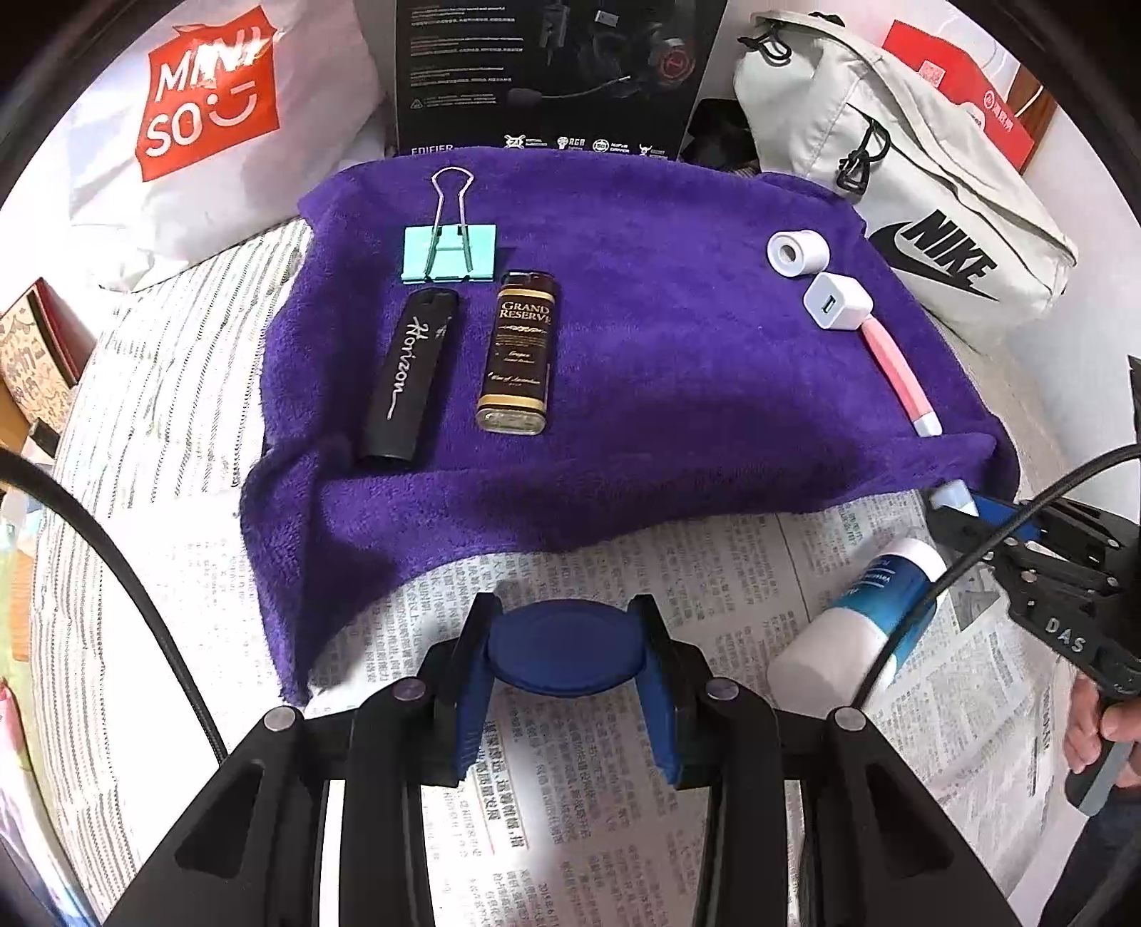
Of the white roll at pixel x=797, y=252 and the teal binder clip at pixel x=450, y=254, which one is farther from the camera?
The white roll
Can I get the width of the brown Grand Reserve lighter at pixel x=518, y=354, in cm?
Roughly 2.4 centimetres
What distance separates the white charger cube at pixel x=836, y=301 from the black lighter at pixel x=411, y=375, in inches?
Roughly 8.4 inches
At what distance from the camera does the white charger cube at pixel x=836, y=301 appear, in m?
Roughly 0.184 metres
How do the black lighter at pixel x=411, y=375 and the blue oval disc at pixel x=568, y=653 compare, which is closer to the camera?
The blue oval disc
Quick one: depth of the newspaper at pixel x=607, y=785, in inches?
Roughly 4.2 inches
